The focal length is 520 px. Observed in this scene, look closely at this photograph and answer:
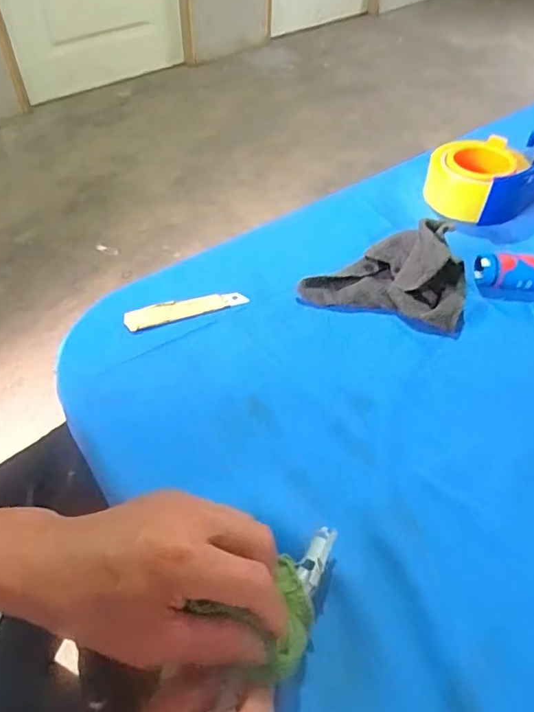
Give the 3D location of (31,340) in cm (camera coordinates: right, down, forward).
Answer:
(-59.5, -4.0, 127.4)

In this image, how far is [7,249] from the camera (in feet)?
4.892

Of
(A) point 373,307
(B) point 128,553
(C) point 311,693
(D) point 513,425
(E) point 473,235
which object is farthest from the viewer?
(E) point 473,235

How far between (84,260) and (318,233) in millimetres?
1036

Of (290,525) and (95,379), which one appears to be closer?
(290,525)

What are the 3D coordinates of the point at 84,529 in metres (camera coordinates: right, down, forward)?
(-0.099, 0.094, 0.282)

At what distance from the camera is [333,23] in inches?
96.89

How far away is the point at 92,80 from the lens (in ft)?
7.537

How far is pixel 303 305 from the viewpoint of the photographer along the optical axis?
0.498 metres

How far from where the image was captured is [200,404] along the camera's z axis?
1.399 ft

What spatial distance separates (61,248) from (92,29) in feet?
4.068

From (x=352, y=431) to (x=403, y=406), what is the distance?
50 mm

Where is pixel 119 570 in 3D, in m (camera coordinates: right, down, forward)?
(-0.074, 0.106, 0.260)

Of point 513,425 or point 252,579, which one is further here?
point 513,425

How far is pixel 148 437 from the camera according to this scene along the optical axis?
16.24 inches

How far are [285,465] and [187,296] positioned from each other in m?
0.196

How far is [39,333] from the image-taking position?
4.245 ft

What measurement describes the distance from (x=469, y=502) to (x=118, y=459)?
0.259 m

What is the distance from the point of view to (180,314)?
0.484m

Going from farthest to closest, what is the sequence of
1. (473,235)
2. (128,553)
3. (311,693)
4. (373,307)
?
1. (473,235)
2. (373,307)
3. (311,693)
4. (128,553)

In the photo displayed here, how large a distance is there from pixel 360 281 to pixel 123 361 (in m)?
0.235

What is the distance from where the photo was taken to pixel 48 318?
1329 mm

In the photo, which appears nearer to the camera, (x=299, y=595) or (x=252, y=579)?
(x=252, y=579)
